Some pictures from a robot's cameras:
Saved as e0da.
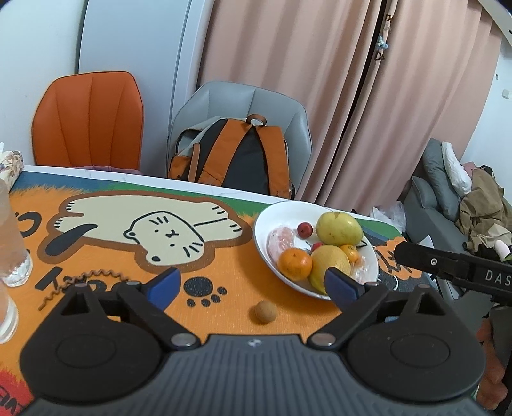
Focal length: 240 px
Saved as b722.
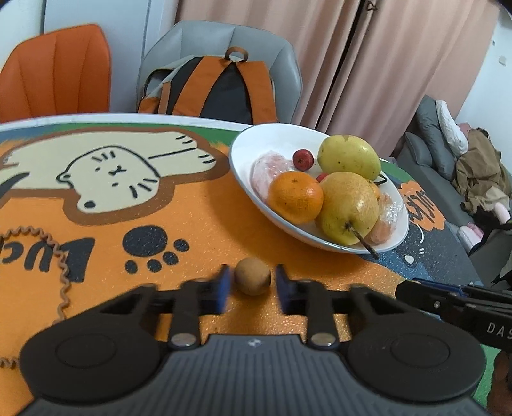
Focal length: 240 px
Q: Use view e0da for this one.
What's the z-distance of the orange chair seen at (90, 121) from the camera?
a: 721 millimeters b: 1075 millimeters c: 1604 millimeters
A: a
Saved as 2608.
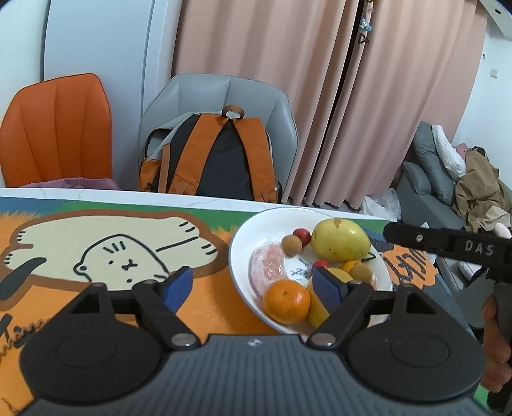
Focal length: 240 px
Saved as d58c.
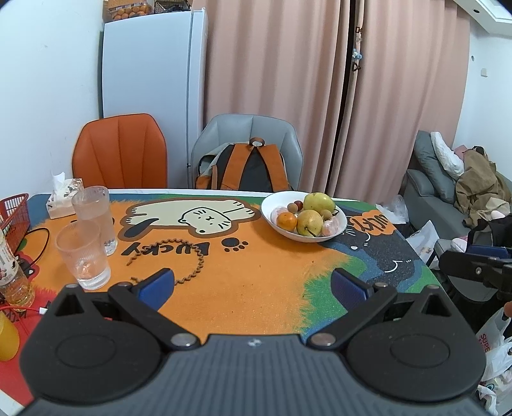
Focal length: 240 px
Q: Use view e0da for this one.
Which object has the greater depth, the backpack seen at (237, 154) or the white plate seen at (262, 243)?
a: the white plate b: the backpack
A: b
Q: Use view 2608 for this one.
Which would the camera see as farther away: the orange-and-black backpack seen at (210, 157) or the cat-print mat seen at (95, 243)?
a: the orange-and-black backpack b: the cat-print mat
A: a
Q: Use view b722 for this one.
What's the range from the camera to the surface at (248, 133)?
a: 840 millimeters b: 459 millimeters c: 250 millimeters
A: c
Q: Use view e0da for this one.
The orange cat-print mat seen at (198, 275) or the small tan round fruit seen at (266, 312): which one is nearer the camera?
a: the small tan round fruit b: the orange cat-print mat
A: a
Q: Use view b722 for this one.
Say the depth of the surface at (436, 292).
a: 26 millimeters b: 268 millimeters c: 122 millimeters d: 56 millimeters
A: c
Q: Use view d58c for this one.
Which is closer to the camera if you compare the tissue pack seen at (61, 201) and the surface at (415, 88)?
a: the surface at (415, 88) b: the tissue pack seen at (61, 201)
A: b
